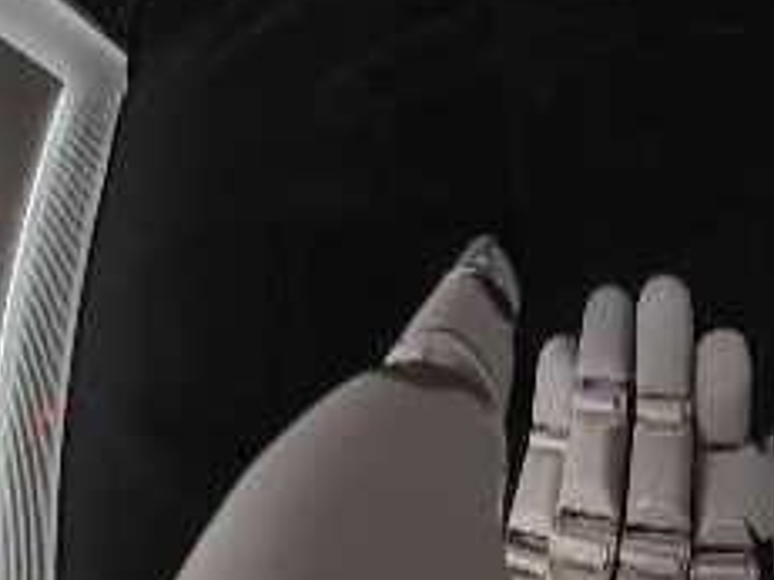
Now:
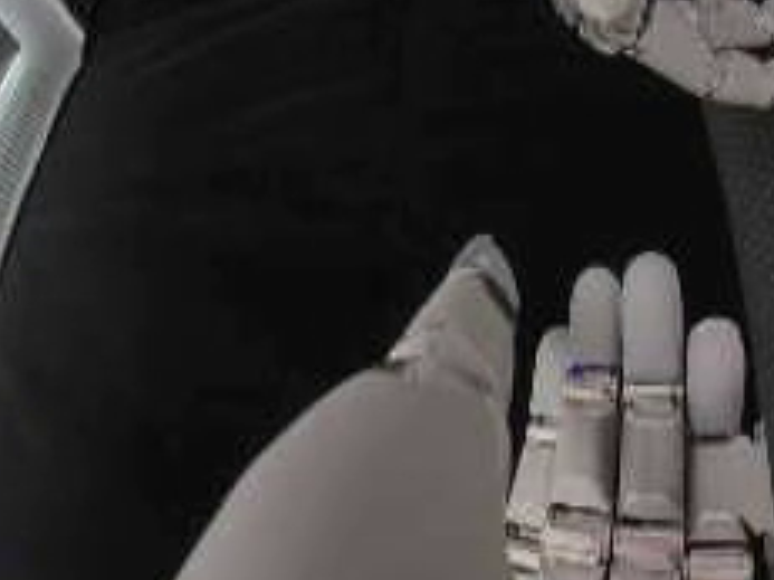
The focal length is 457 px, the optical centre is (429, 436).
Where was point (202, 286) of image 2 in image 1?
[297, 274]
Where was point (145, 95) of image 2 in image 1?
[198, 100]
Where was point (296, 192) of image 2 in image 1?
[383, 155]
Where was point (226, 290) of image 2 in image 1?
[324, 272]
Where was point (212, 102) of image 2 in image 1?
[272, 87]
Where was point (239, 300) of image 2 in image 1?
[340, 280]
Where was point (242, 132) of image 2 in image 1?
[311, 108]
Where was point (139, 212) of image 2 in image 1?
[214, 216]
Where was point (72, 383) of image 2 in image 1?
[171, 403]
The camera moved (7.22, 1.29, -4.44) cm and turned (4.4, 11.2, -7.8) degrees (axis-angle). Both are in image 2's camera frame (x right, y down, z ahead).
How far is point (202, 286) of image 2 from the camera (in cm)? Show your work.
Same point in image 1: (297, 274)
Lens distortion: too large to triangulate
Estimated depth ≈ 75.7 cm
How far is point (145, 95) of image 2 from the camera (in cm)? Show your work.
Same point in image 1: (198, 100)
Lens distortion: too large to triangulate
Estimated depth ≈ 99.1 cm
